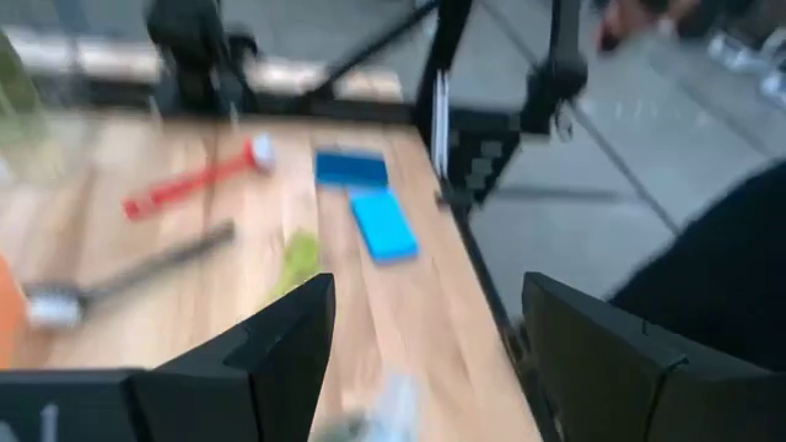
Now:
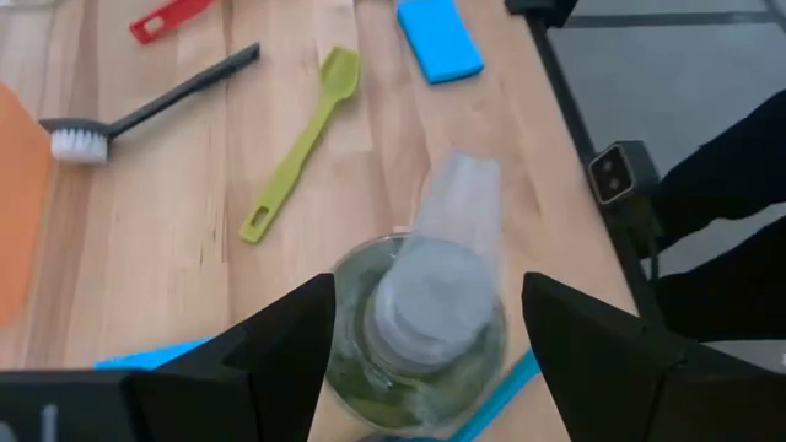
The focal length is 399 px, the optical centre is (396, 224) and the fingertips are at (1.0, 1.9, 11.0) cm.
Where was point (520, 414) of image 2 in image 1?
out of view
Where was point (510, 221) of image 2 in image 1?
[442, 386]
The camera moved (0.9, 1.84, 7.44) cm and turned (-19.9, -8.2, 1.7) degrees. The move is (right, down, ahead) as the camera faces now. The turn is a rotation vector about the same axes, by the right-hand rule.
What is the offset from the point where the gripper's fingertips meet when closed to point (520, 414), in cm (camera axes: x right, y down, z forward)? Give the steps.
In image 1: out of view, so can't triangulate
Depth ≈ 29.9 cm
Right of the camera ≈ 9.4 cm
Down from the camera ≈ 14.4 cm
From the fingertips = (right, down, depth) - fingertips = (9.4, 14.4, 29.9) - (1.0, 1.9, 11.0) = (8.4, 12.5, 18.9) cm
Between the fingers? no
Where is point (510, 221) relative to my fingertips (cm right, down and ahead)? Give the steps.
In image 1: (442, 386)
Lens distortion: small, but the shift is too small to rely on once the turn is undone
Depth ≈ 36.0 cm
Right of the camera = (x - centre x) · depth / focal length = (510 - 396) · 36.0 / 399 = 10.3 cm
Down from the camera = (y - centre y) · depth / focal length = (221 - 224) · 36.0 / 399 = -0.3 cm
From the fingertips = (right, down, depth) - fingertips = (10.3, -0.3, 36.0) - (1.0, 1.9, 11.0) = (9.3, -2.2, 25.0) cm
Between the fingers? no
